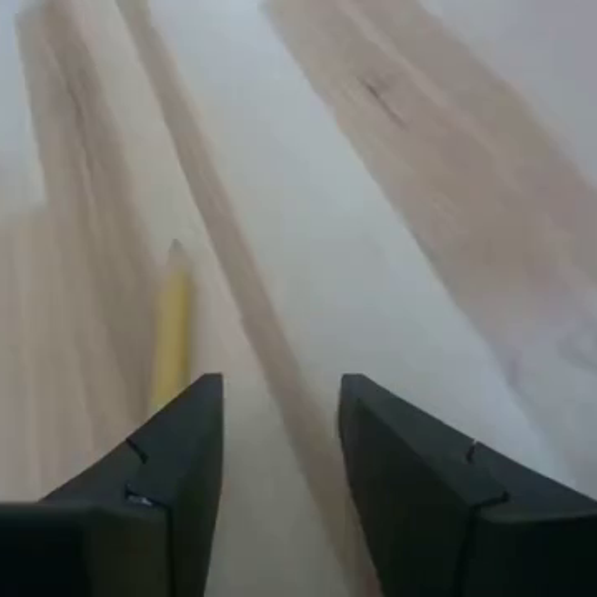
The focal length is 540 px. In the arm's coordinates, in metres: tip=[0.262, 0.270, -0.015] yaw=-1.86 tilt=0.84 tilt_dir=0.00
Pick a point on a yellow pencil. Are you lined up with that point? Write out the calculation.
Yellow pencil: pixel (173, 325)
Going straight down, the gripper lands at: (290, 402)
Gap right in the image ≈ -0.028 m
Gap up in the image ≈ 0.021 m
Image right, in the arm's axes = (cos(yaw), sin(yaw)) = (cos(-1.86), sin(-1.86)) = (-0.285, -0.958)
Image up, in the arm's axes = (-sin(yaw), cos(yaw)) = (0.958, -0.285)
Move = gap right × image right + gap up × image up = -0.028 × (-0.285, -0.958) + 0.021 × (0.958, -0.285) = (0.028, 0.021) m
New position = tip + move = (0.262, 0.270) + (0.028, 0.021) = (0.290, 0.291) m
Length of the move = √(0.028² + 0.021²) = 0.035 m
Lined up (within 0.02 m)? 0.035 ≥ 0.02, so no
